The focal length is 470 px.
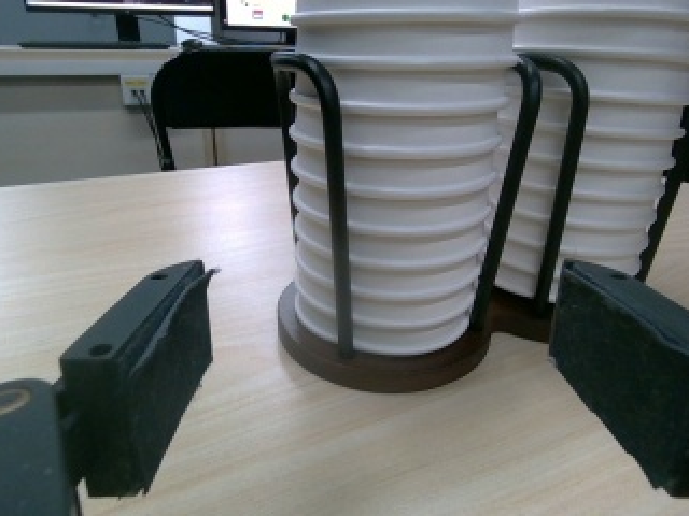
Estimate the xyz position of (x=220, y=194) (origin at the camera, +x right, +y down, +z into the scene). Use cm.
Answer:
(-11.5, -5.9, 43.2)

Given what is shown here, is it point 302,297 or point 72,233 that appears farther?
point 72,233

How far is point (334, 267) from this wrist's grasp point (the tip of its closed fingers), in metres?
0.070

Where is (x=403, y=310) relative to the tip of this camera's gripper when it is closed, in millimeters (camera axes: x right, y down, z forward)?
(17, 14, 78)

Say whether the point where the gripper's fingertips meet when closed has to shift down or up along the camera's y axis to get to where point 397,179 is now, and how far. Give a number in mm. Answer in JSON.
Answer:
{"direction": "up", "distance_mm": 36}

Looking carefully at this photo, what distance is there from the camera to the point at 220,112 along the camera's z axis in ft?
3.321

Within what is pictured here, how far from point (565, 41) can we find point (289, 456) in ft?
0.658

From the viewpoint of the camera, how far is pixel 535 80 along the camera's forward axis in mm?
179

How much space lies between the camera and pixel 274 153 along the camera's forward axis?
1.619 meters

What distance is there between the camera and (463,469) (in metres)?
0.163

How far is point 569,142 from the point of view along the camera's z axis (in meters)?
0.198

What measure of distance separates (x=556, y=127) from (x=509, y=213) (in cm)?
4.5

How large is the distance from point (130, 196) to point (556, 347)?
400 millimetres

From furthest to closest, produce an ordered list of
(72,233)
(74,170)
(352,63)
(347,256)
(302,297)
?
(74,170), (72,233), (302,297), (347,256), (352,63)

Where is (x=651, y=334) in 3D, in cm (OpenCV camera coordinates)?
(4.9, 1.2, 7.5)

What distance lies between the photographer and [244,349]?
22.1 cm

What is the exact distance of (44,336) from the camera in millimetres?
224

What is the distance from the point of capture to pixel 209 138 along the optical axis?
149.0cm

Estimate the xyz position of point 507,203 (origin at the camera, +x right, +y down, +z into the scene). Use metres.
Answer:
(0.067, -0.023, 0.195)

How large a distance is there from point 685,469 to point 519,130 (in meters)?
0.140

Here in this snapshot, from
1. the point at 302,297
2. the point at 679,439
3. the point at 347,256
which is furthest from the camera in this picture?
the point at 302,297

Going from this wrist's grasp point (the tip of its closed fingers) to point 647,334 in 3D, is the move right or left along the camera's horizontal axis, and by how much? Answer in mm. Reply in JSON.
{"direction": "right", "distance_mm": 42}

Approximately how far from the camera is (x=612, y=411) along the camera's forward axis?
0.276ft

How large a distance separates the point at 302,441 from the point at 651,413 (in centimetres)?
12.4

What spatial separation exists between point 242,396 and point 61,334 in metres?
0.105

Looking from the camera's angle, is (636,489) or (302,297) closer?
(636,489)

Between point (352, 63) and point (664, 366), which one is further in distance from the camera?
point (352, 63)
